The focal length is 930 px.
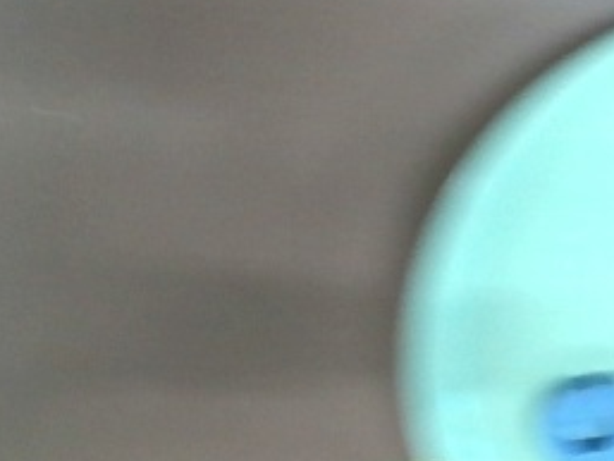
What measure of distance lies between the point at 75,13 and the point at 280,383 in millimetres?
118

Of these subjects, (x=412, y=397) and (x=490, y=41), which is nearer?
(x=490, y=41)

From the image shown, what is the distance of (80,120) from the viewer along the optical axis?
0.871 feet

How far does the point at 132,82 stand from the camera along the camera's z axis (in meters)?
0.261

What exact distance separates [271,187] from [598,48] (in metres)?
0.098

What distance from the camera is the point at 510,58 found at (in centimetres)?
24.6

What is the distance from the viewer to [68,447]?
0.295m

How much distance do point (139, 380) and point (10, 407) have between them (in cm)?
3.9

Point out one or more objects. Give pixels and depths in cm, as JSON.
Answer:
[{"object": "small blue letter", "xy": [591, 428], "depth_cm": 26.3}]

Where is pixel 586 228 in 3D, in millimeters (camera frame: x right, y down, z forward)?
(78, -1, 252)

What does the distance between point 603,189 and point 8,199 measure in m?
0.165

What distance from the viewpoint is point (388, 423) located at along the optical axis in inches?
11.00

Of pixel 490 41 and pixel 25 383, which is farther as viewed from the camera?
pixel 25 383

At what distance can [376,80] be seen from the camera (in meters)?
0.252

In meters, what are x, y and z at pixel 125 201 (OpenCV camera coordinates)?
(-0.049, -0.008, 0.270)

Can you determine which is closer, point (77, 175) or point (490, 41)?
point (490, 41)

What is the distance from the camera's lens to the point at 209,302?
0.905 ft

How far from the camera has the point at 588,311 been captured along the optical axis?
259 millimetres
